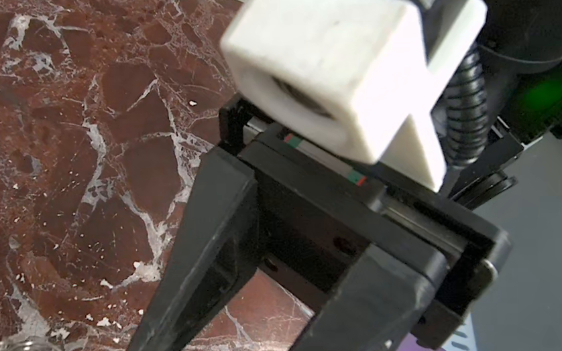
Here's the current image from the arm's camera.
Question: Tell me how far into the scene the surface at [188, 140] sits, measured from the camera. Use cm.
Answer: around 44.9 cm

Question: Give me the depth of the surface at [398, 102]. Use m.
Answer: around 0.092 m

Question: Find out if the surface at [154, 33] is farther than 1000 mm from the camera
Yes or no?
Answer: no

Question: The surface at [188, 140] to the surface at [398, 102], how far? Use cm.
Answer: around 37.7 cm

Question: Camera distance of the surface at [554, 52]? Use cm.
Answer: around 17.3 cm

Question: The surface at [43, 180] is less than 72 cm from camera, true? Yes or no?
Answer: yes

